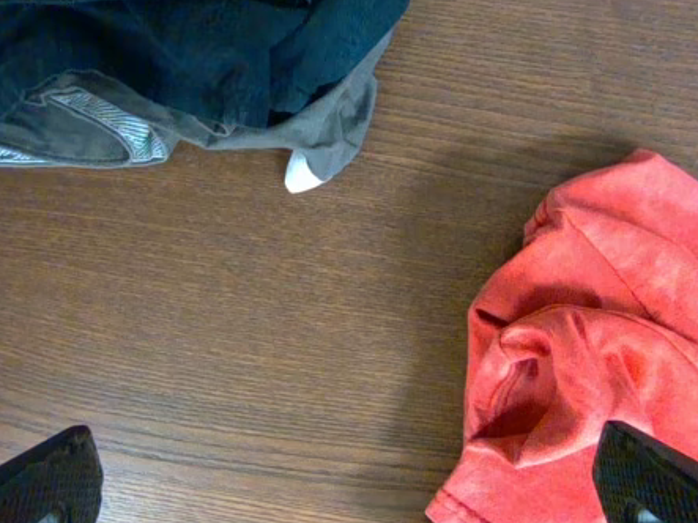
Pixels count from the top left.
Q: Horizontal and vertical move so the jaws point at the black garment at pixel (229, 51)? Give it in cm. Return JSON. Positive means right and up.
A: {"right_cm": -4.1, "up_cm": 6.3}
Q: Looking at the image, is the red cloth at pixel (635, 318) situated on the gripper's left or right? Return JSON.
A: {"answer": "right"}
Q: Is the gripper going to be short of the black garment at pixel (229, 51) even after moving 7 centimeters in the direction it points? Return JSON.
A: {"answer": true}
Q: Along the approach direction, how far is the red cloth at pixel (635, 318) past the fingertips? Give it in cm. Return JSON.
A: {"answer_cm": 10.7}
